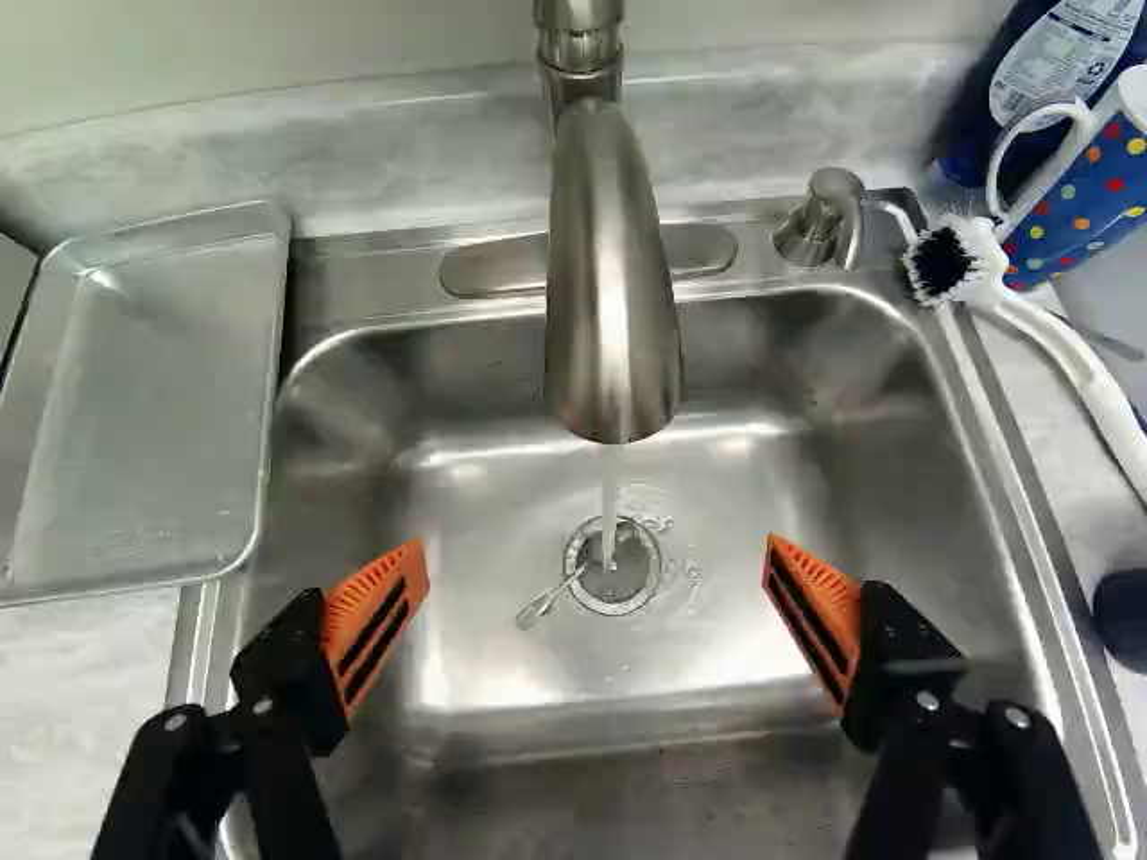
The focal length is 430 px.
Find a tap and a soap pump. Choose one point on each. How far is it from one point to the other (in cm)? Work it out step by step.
Tap: at (612, 307), depth: about 13.5 cm
Soap pump: at (821, 219), depth: about 34.4 cm
Offset across the image: about 22.9 cm
Depth offset = 34.4 - 13.5 = 20.9 cm
Total distance = sqrt(offset across the image^2 + depth offset^2) = sqrt(22.9^2 + 20.9^2) = 31.0 cm
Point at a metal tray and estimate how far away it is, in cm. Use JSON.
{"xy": [153, 412], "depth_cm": 33.3}
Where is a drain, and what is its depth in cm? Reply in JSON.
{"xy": [622, 570], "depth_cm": 51.0}
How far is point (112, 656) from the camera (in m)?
0.285
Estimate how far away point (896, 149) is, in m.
0.384
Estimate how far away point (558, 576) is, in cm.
50.8
